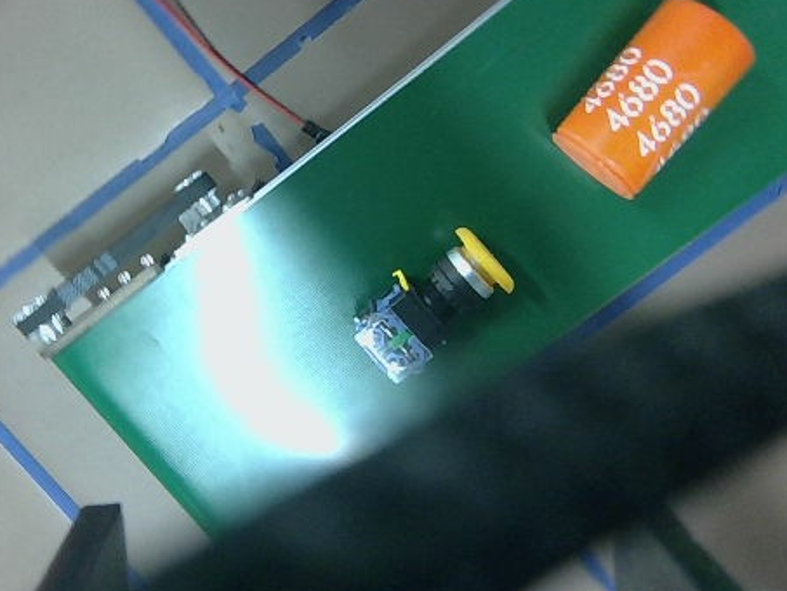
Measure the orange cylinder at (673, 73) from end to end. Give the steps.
True span ≈ 8.6 cm
Opposite edges: (589, 172), (722, 16)
Apparent span = √((722 - 589)² + (172 - 16)²) = 205 px
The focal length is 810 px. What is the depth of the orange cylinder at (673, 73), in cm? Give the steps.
Depth = focal length × true span / apparent span = 810 × 8.6 / 205 = 34.0 cm
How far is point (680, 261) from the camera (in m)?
0.474
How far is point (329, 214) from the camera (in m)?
0.394
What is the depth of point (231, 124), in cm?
45.7
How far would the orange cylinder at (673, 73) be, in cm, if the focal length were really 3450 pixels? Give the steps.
Depth = focal length × true span / apparent span = 3450 × 8.6 / 205 = 144.7 cm
